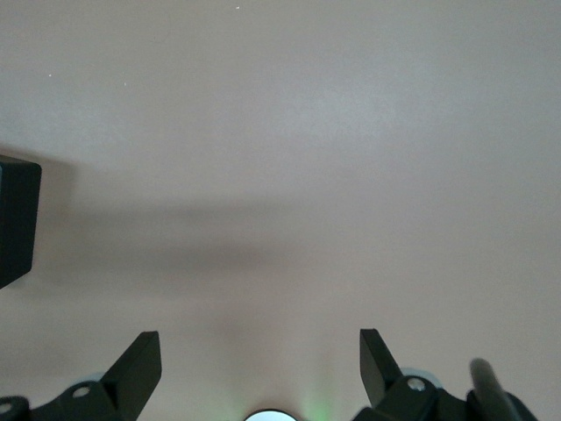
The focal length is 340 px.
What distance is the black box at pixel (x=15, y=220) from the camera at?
approximately 23.3 inches

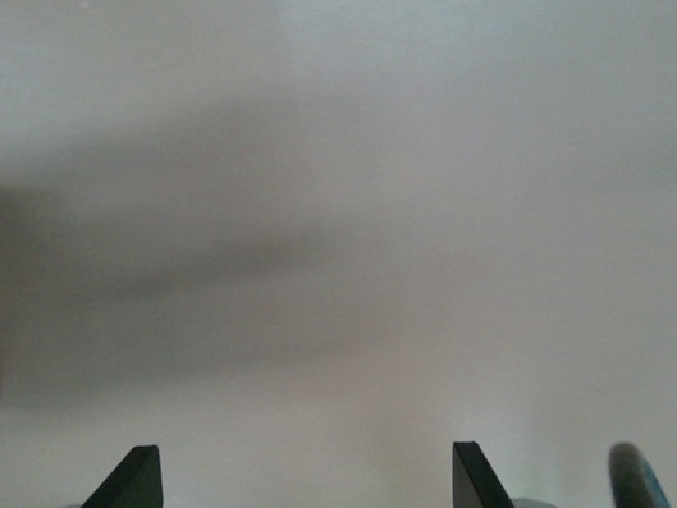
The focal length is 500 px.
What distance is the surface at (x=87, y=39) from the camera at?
approximately 16.2 inches

